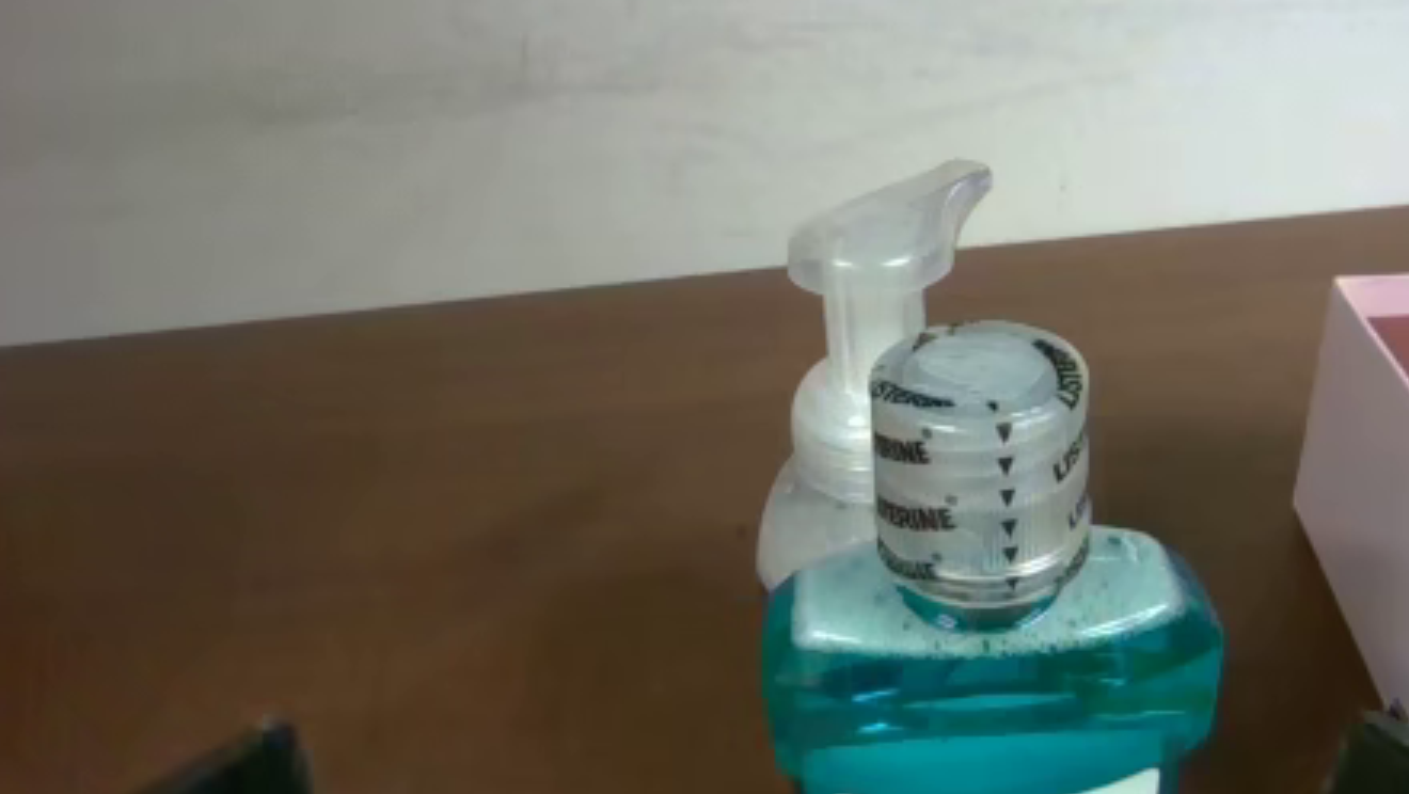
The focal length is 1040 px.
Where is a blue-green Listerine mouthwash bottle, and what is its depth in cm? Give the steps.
Position in the image: (994, 648)
Opposite edges: (763, 651), (1218, 651)
Size in the image = 1218 - 763 = 455 px
Actual size ≈ 7.1 cm
Distance from the camera = focal length × actual size / size in the image = 1040 × 7.1 / 455 = 16.2 cm
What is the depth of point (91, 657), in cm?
37.7
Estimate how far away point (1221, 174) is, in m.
0.608
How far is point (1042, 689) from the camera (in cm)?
15.7
